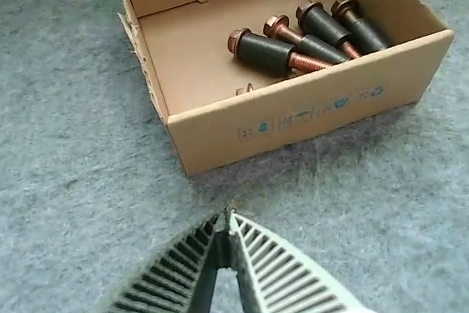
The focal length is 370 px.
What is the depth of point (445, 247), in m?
0.18
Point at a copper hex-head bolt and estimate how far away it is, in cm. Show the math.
Pixel: (272, 55)
Edges: (272, 74), (284, 42)
Apparent size = √((284 − 272)² + (74 − 42)²) = 34 px
Actual size ≈ 2.1 cm
Depth = focal length × actual size / apparent size = 370 × 2.1 / 34 = 22.9 cm
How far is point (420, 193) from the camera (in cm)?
19.3
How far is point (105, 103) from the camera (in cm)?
23.9
